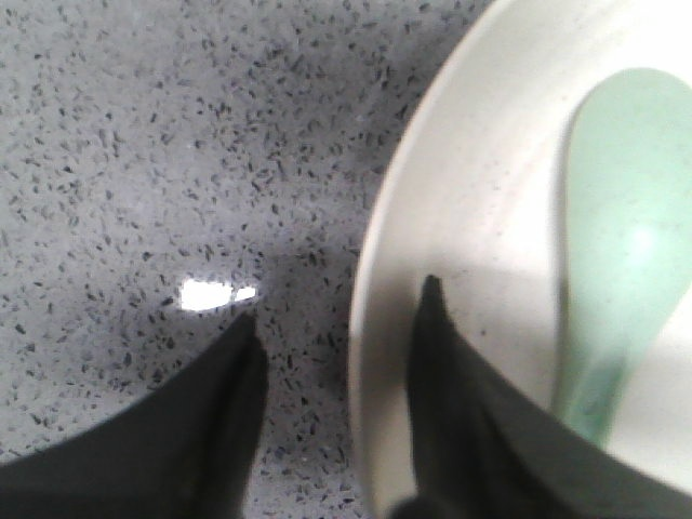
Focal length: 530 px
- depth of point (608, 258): 13 centimeters
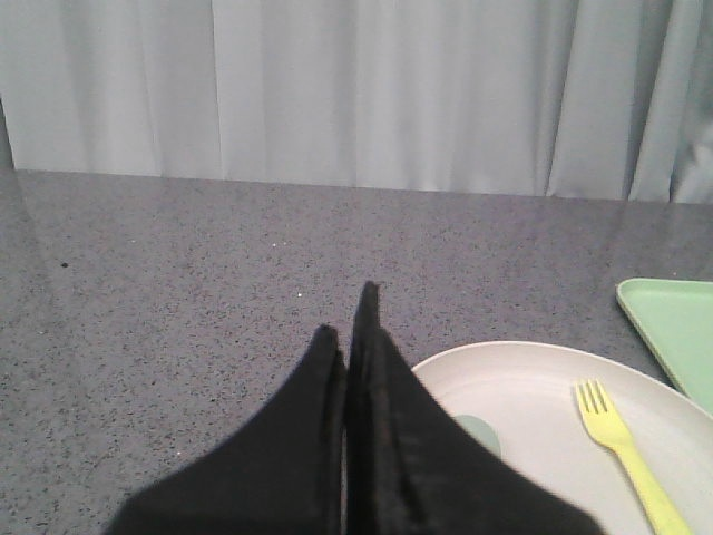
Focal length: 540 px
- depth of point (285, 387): 9 centimeters
